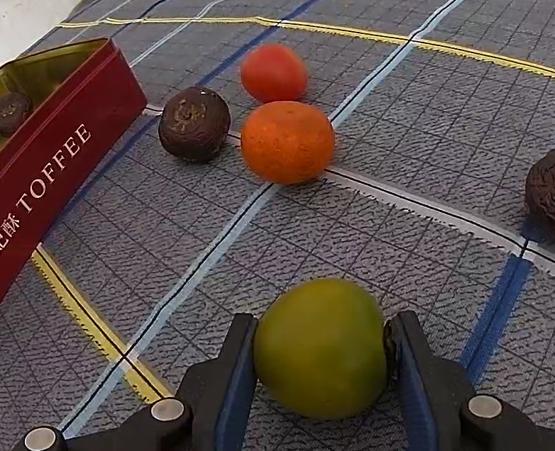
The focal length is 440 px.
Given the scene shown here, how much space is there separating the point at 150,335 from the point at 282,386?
0.230 ft

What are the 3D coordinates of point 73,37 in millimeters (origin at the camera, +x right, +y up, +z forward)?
(-255, 225, 459)

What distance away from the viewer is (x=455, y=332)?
121 millimetres

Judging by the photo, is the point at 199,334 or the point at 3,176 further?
the point at 3,176

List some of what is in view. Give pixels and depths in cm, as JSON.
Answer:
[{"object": "red tomato", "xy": [273, 72], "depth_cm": 20.5}, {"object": "green tomato", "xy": [320, 345], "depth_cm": 9.9}]

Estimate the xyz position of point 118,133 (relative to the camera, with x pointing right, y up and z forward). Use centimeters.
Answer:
(-9.8, 5.5, 25.1)

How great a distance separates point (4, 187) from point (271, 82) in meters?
0.145

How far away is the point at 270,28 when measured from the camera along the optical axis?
0.288 meters

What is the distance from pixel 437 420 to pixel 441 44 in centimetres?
21.3

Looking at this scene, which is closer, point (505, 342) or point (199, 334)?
point (505, 342)

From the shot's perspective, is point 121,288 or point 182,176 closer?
point 121,288

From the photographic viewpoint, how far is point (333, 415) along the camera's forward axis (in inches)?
4.12

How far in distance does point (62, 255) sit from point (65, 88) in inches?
3.54

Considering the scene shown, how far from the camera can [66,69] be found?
0.935ft

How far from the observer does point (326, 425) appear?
11.4 cm

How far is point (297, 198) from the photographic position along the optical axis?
17.6 centimetres

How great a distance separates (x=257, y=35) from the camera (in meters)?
0.288

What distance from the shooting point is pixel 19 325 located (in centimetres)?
17.9
